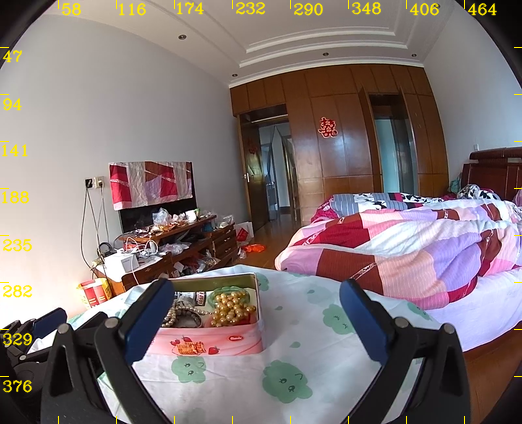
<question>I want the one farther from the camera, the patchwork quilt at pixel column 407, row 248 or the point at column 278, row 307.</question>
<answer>patchwork quilt at pixel column 407, row 248</answer>
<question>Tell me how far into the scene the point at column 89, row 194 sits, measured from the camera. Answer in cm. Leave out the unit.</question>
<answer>111.6</answer>
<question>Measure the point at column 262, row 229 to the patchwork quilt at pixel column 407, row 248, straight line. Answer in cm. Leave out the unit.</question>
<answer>315.5</answer>
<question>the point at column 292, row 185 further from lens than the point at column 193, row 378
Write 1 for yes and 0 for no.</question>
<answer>1</answer>
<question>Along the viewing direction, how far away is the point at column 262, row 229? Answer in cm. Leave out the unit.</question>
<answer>361.4</answer>
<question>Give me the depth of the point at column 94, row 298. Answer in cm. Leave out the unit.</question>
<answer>92.6</answer>
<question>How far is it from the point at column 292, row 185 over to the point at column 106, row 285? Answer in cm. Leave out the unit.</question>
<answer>375.6</answer>
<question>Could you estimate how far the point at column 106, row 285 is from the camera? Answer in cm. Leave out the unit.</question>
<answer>102.1</answer>
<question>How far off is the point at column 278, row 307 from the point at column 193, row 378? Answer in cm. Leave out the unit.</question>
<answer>17.6</answer>
